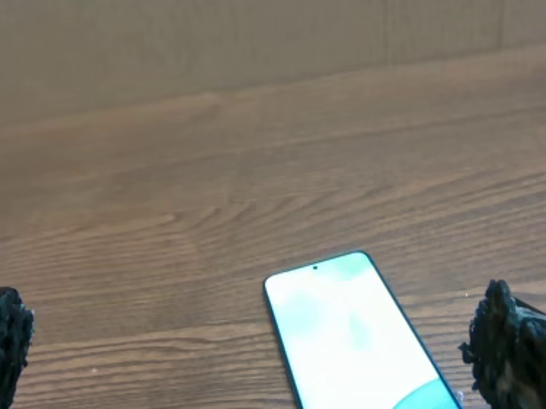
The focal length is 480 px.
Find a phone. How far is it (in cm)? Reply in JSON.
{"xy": [361, 366], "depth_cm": 25.2}
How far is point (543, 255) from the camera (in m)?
0.31
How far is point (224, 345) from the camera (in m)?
0.29
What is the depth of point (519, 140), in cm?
42.4
